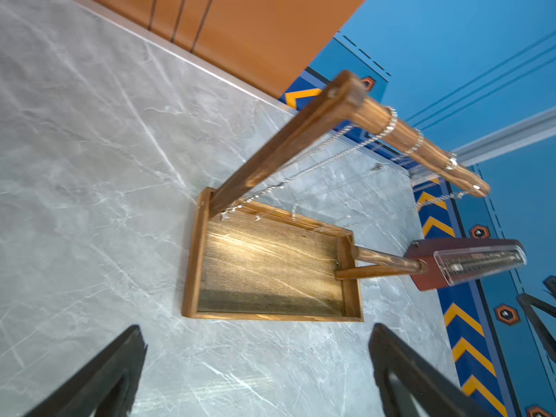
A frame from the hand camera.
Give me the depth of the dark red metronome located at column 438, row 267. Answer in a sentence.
The distance between the lens and the dark red metronome located at column 438, row 267 is 578 millimetres.
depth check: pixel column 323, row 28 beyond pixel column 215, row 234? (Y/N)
Y
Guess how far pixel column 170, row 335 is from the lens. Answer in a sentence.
Relative to the camera, pixel column 170, row 335 sits at a depth of 260 millimetres.
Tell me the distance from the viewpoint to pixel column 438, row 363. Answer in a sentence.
Along the camera's viewing axis, pixel column 438, row 363 is 587 millimetres out.
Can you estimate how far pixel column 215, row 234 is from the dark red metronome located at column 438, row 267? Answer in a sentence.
distance from the dark red metronome located at column 438, row 267 to pixel column 215, row 234 is roughly 532 millimetres
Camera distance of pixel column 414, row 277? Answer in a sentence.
Pixel column 414, row 277 sits 617 millimetres from the camera.
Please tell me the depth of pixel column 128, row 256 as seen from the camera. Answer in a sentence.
The camera sees pixel column 128, row 256 at a depth of 253 millimetres.
